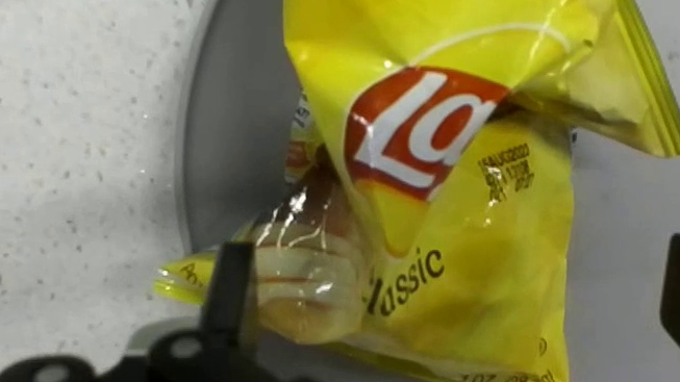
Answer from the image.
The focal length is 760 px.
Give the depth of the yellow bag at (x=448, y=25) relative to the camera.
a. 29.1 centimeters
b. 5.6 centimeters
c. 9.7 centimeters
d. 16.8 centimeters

d

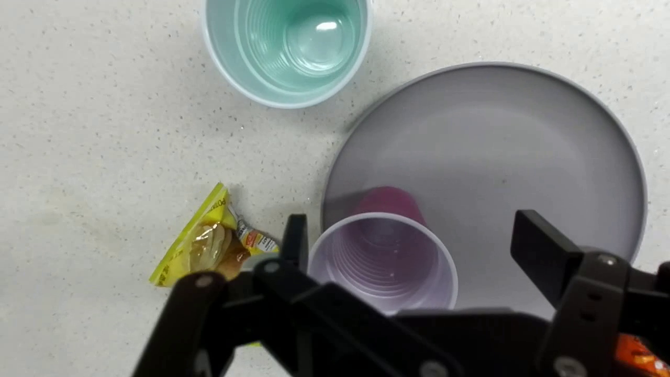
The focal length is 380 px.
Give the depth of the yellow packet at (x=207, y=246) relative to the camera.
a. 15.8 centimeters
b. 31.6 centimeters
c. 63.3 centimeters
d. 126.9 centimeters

b

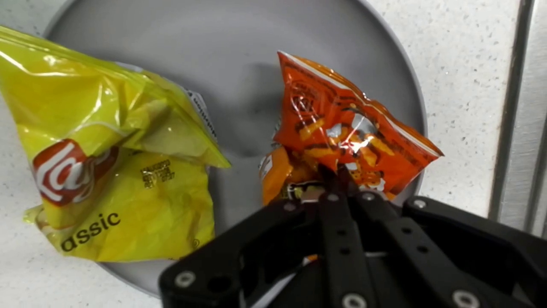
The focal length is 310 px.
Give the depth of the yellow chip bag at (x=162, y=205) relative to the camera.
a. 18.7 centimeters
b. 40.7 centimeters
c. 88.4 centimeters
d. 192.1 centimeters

a

